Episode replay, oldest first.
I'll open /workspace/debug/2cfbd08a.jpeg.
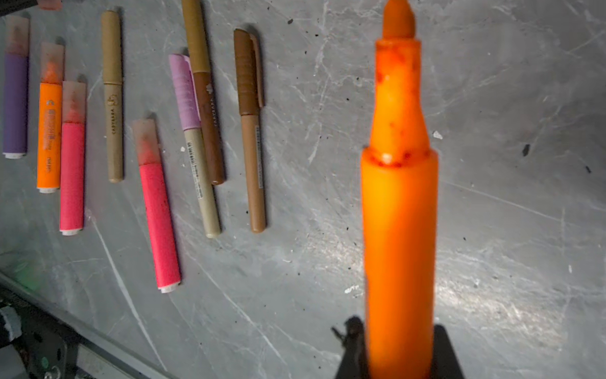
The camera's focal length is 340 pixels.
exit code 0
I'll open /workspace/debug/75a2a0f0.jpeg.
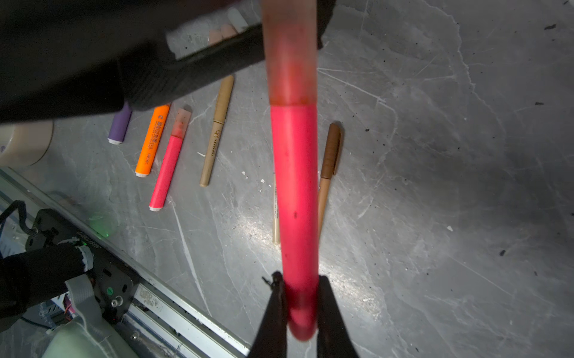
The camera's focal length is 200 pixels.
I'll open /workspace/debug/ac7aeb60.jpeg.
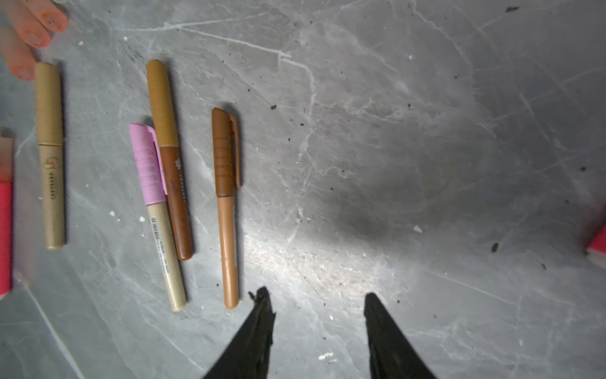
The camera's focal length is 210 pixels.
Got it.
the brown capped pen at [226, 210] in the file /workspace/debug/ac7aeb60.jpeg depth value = 6.0 in
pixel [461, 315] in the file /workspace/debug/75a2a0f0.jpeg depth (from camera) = 8.2 in
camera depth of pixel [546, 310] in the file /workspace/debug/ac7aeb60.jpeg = 5.6 in
